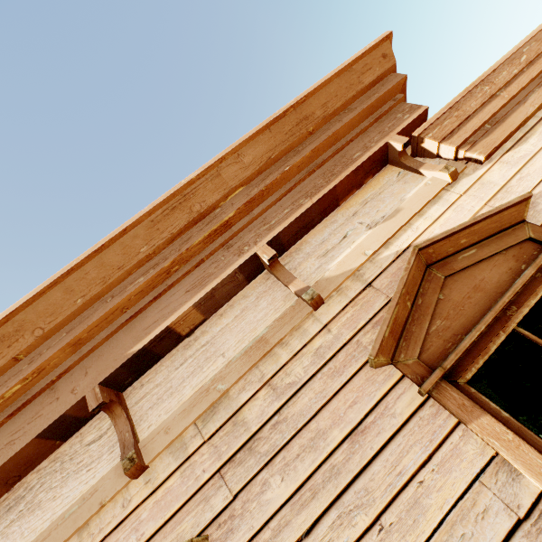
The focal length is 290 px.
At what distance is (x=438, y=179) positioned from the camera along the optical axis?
2.15 m

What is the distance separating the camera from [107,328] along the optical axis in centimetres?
203

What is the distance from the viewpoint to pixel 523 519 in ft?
3.51

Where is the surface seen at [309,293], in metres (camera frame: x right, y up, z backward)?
(0.25, -0.14, -1.87)

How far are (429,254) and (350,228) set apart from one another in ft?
2.00

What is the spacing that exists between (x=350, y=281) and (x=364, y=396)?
0.73 metres

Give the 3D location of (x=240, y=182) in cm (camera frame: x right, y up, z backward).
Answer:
(-23, 69, -225)

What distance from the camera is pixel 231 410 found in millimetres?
1677

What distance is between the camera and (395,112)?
249 centimetres

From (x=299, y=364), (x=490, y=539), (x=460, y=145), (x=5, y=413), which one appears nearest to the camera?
(x=490, y=539)

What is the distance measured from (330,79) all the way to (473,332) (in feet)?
7.40

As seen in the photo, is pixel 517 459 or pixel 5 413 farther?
pixel 5 413

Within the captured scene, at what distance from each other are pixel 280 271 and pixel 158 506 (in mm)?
1506

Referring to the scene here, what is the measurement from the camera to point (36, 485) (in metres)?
1.80

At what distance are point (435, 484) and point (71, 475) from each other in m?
2.02

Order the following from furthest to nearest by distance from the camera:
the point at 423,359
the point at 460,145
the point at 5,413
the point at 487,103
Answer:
the point at 487,103 → the point at 460,145 → the point at 5,413 → the point at 423,359

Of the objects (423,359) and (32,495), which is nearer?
(423,359)

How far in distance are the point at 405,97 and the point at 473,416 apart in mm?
2658

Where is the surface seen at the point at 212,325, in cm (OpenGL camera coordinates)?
(-41, -39, -207)

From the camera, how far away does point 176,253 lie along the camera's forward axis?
209 cm

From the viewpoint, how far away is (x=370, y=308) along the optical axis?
1765mm

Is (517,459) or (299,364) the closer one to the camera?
(517,459)

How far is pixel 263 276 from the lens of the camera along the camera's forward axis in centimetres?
219
